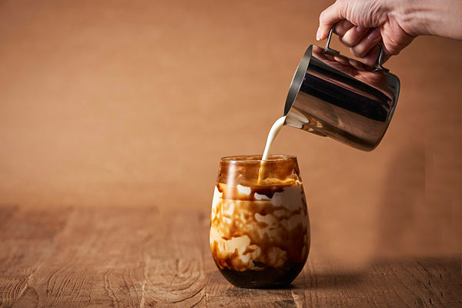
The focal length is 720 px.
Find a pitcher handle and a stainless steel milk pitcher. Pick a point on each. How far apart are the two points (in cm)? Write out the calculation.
Pitcher handle: pixel (339, 52), depth ~ 68.1 cm
Stainless steel milk pitcher: pixel (341, 98), depth ~ 64.6 cm
Offset across the image ~ 4.6 cm
Depth offset = 68.1 - 64.6 = 3.5 cm
Total distance = sqrt(offset across the image**2 + depth offset**2) = sqrt(4.6**2 + 3.5**2) = 5.8 cm
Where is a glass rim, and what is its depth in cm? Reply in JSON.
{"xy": [257, 158], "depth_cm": 69.0}
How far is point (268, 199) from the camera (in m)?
0.635
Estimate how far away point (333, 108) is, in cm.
64.6
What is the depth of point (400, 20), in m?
0.696
